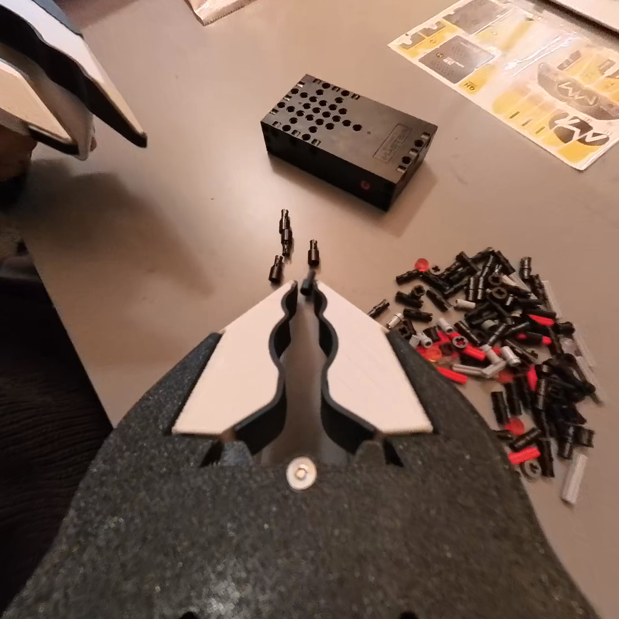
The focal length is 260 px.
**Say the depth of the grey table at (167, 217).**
About 7.3 in.

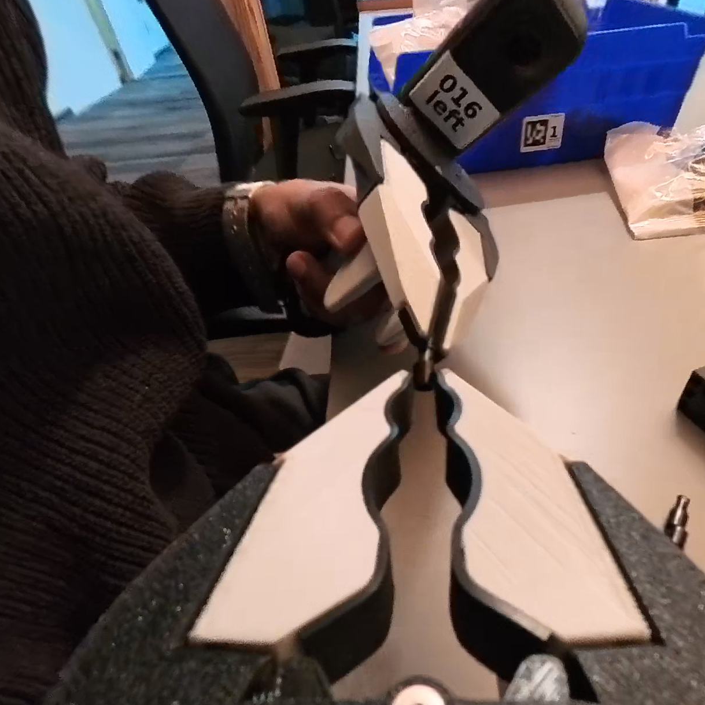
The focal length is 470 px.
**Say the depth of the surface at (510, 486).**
About 3.3 in.

